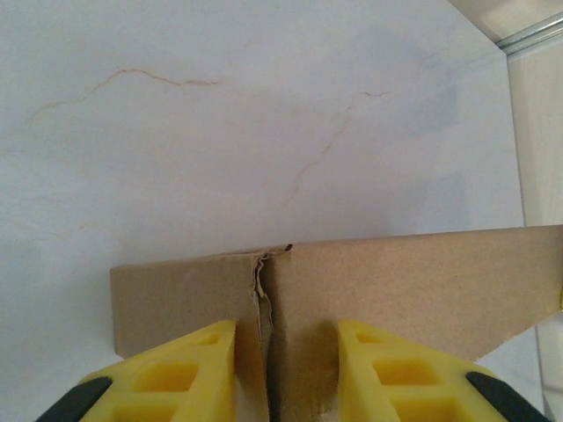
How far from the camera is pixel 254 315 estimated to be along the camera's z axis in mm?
90

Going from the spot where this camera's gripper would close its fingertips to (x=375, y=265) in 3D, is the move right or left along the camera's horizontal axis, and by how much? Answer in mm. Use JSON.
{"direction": "right", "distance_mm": 30}

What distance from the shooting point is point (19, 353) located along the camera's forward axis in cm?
17.5

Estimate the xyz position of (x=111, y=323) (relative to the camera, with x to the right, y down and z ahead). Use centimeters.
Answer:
(-10.0, 6.7, 20.2)

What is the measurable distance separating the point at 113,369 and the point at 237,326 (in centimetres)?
3.6

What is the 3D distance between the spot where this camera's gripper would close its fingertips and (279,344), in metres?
0.005

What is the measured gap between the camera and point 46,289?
0.18m

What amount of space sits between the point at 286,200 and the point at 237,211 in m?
0.05

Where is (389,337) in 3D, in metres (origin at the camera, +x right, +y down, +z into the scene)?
(0.025, 0.029, 0.079)

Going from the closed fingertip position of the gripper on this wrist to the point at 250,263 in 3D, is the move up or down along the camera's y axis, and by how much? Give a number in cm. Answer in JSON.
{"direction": "up", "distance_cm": 2.1}

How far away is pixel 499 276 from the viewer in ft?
0.61

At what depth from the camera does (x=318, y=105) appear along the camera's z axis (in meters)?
0.33

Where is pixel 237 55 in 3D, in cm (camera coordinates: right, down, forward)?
(-3.6, -12.6, 28.1)

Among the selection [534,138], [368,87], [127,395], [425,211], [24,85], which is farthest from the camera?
[534,138]

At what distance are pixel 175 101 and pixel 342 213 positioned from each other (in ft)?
0.59

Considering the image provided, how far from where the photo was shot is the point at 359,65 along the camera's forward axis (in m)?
0.38

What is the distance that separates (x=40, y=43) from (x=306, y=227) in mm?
223

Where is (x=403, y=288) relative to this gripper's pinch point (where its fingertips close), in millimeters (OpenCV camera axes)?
(42, -7, 31)

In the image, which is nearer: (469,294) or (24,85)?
(469,294)

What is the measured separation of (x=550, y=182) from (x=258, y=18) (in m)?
0.64

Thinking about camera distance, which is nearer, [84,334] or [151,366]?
[151,366]

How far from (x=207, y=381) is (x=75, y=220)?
0.17 meters

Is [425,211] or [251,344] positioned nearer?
[251,344]

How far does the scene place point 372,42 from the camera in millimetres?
402

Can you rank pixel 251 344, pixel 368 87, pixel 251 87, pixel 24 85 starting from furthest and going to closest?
1. pixel 368 87
2. pixel 251 87
3. pixel 24 85
4. pixel 251 344

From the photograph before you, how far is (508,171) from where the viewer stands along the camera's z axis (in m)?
0.62

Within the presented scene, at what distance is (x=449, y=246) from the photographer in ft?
0.50
